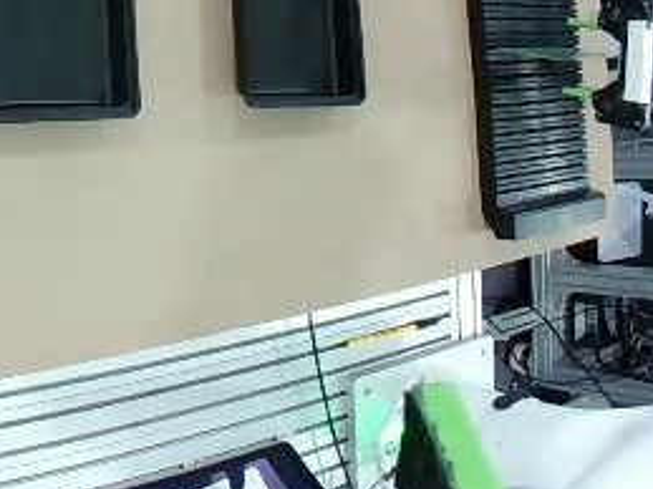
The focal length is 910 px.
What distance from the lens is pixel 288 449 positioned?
1.02 meters

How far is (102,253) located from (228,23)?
9.09 inches

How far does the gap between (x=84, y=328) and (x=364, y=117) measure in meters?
0.35

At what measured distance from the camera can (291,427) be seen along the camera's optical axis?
1.04 meters

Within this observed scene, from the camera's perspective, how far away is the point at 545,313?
2.36m

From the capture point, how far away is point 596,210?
107.2 centimetres

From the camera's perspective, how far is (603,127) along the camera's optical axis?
1.15m

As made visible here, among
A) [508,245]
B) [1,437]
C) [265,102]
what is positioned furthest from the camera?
[508,245]

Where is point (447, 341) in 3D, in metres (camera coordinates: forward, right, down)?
(1.187, 0.160, 0.128)

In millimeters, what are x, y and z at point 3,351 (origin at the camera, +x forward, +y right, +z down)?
(671, -246, 87)

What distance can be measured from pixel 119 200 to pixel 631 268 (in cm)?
165.6

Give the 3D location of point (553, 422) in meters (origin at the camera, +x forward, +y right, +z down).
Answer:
(0.991, 0.257, 0.200)

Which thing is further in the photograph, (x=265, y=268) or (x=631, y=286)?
(x=631, y=286)

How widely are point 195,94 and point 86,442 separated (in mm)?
369

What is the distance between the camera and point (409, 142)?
0.93 m

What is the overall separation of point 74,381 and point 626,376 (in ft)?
5.64

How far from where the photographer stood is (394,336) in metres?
1.12

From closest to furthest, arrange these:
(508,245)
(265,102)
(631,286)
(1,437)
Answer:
(265,102)
(1,437)
(508,245)
(631,286)

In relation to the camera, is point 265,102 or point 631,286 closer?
point 265,102

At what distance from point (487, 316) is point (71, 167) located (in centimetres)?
178.5

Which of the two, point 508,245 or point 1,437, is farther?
point 508,245

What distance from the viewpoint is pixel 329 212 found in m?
0.87

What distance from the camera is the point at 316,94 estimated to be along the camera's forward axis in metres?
0.80
